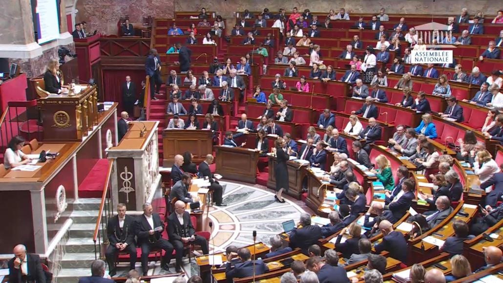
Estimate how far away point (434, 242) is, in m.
6.613
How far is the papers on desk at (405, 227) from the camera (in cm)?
716.4
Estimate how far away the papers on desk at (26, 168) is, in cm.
737.9
